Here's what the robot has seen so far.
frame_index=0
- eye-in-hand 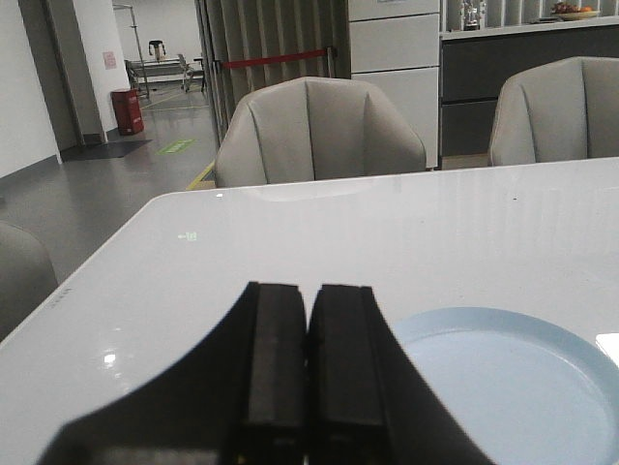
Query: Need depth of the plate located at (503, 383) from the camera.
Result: About 36.5 centimeters.
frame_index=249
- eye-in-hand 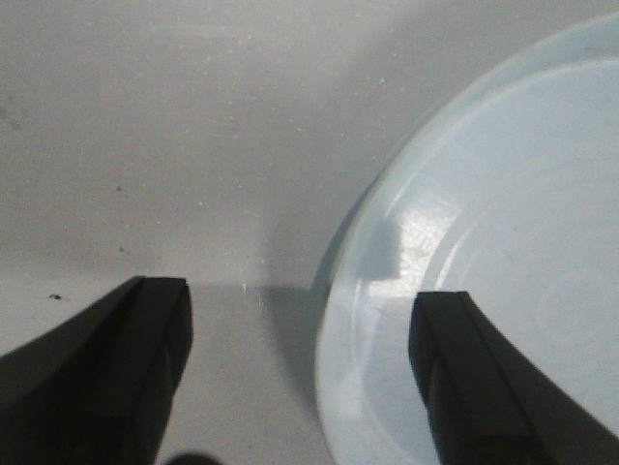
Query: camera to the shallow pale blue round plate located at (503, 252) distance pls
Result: About 15.1 centimeters.
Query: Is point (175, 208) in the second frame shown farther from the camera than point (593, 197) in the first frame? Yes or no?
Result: No.
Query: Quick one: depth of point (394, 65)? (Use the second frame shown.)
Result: About 12.9 centimeters.
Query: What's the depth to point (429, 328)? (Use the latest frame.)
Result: About 9.7 centimeters.
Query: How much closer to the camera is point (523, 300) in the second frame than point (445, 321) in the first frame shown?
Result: 28.9 centimeters.
